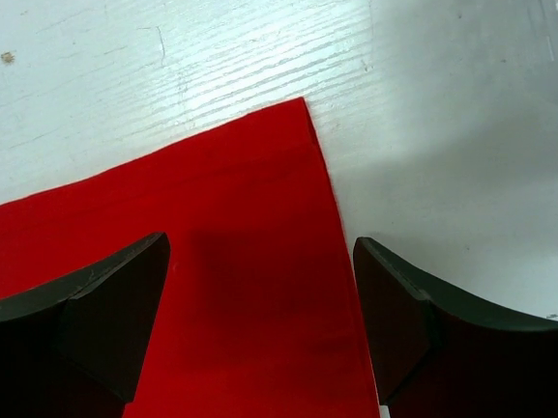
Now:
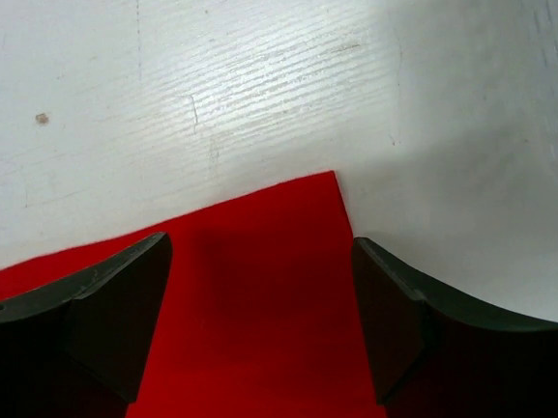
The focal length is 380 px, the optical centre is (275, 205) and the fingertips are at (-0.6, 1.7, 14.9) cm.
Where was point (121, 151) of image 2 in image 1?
[89, 90]
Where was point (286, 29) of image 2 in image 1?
out of view
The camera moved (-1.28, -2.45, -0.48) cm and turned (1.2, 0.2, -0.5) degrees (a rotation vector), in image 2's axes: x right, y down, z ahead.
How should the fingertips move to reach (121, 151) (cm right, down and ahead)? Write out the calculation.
In image 1: (89, 90)
Lens distortion: small
Without the rotation = (89, 90) rotated by (-1.2, -0.2, 0.5) degrees = (89, 97)
Disparity in y = 97 - 151 = -54 px
Pixels from centre = 97 - 205 = -108 px
Depth = (focal length × move down - pixels from centre × move ahead) / disparity = (380 × (-2.45) - (-108) × (-0.48)) / (-54) = (-931 - 51.84) / (-54) = -982.84 / (-54) = 18.2 cm
Right of the camera = (x - centre x) × depth / focal length = (121 - 275) × 18.2 / 380 = -7.4 cm
Down from the camera = (y - centre y) × depth / focal length = (151 - 205) × 18.2 / 380 = -2.6 cm
From the fingertips = (right, down, depth) - fingertips = (-7.4, -2.6, 18.2) - (-0.6, 1.7, 14.9) = (-6.8, -4.3, 3.3) cm
Would the fingertips close on that exact spot? no
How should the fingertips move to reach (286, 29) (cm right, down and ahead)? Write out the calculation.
In image 1: out of view, so can't triangulate
Depth ≈ 15.7 cm
Right of the camera = (x - centre x) × depth / focal length = (286 - 275) × 15.7 / 380 = 0.5 cm
Down from the camera = (y - centre y) × depth / focal length = (29 - 205) × 15.7 / 380 = -7.3 cm
From the fingertips = (right, down, depth) - fingertips = (0.5, -7.3, 15.7) - (-0.6, 1.7, 14.9) = (1.1, -9.0, 0.8) cm
Would the fingertips close on that exact spot? no
